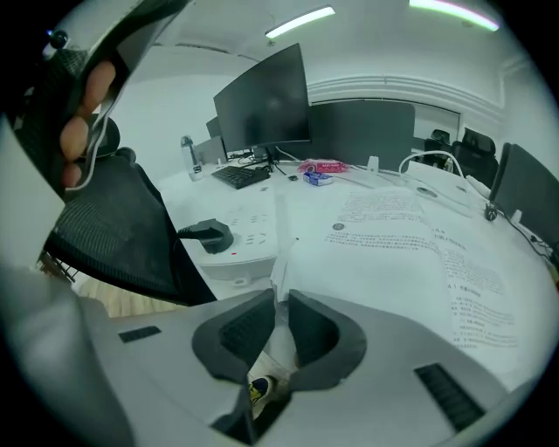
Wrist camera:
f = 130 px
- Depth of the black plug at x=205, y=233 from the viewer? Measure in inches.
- 6.3 inches.
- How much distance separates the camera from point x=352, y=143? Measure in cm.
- 41.4 centimeters.
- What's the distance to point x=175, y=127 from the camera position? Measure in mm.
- 1515 millimeters.
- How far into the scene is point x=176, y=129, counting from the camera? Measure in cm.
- 153.7 centimeters.
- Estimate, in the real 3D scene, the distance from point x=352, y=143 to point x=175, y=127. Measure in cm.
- 260.4 centimeters.
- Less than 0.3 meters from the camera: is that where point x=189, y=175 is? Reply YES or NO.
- NO.
